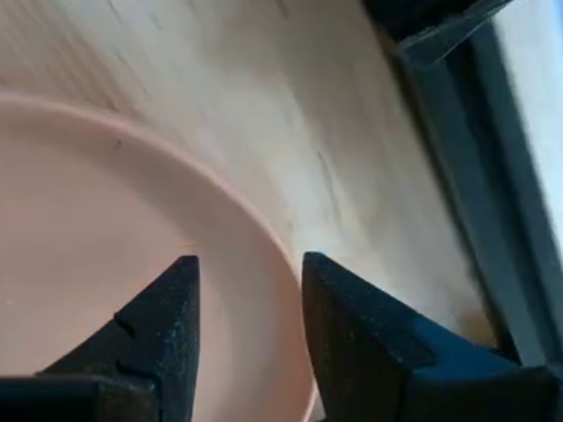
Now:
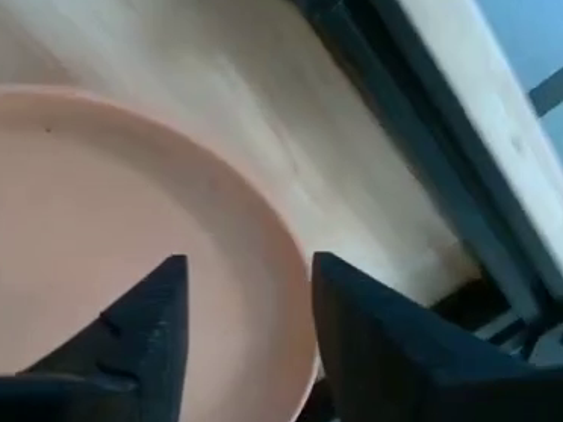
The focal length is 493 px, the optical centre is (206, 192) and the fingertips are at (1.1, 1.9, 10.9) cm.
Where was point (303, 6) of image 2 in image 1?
[404, 55]
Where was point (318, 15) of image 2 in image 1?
[417, 66]
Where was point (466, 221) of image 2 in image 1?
[500, 287]
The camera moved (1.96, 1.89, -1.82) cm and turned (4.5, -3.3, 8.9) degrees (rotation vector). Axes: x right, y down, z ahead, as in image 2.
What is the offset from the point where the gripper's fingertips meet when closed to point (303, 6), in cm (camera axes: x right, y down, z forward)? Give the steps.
Match in image 1: (404, 55)
Lens distortion: small
Without the rotation = (404, 55) rotated by (-4.5, 3.3, -8.9) degrees = (412, 62)
Parallax in x = 412 - 303 = 109 px
Pixels from centre = 412 - 206 = 206 px
Depth = (focal length * move right - pixels from centre * move ahead) / parallax = (493 * 1.96 - 206 * (-1.82)) / 109 = (966.28 - (-374.92)) / 109 = 1341.2 / 109 = 12.3 cm
Right of the camera = (x - centre x) * depth / focal length = (303 - 206) * 12.3 / 493 = 2.4 cm
Down from the camera = (y - centre y) * depth / focal length = (6 - 192) * 12.3 / 493 = -4.6 cm
Offset = (right, down, depth) - fingertips = (2.4, -4.6, 12.3) - (1.1, 1.9, 10.9) = (1.3, -6.5, 1.4) cm
Between the fingers? no
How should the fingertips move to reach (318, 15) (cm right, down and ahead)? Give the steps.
Match in image 1: (417, 66)
Lens distortion: small
Without the rotation = (417, 66) rotated by (-4.5, 3.3, -8.9) degrees = (427, 70)
Parallax in x = 427 - 318 = 109 px
Pixels from centre = 427 - 206 = 221 px
Depth = (focal length * move right - pixels from centre * move ahead) / parallax = (493 * 1.96 - 221 * (-1.82)) / 109 = (966.28 - (-402.22)) / 109 = 1368.5 / 109 = 12.6 cm
Right of the camera = (x - centre x) * depth / focal length = (318 - 206) * 12.6 / 493 = 2.9 cm
Down from the camera = (y - centre y) * depth / focal length = (15 - 192) * 12.6 / 493 = -4.5 cm
Offset = (right, down, depth) - fingertips = (2.9, -4.5, 12.6) - (1.1, 1.9, 10.9) = (1.8, -6.4, 1.7) cm
Between the fingers? no
